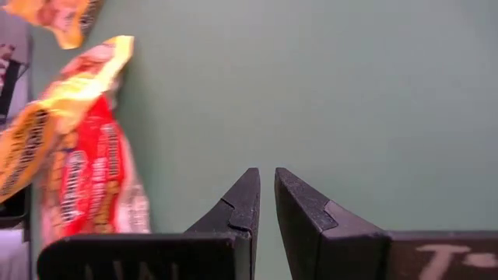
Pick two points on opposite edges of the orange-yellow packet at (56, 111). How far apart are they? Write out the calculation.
Actual size ≈ 3.2 cm
Opposite edges: (40, 97), (74, 127)
Apparent size = √((74 - 40)² + (127 - 97)²) = 45 px
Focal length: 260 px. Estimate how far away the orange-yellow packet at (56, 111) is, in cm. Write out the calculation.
Distance = focal length × actual size / apparent size = 260 × 3.2 / 45 = 18.5 cm
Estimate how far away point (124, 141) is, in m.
0.191
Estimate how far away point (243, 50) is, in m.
0.195
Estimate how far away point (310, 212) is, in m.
0.069
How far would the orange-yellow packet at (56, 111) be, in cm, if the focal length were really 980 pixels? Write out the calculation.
Distance = focal length × actual size / apparent size = 980 × 3.2 / 45 = 69.7 cm
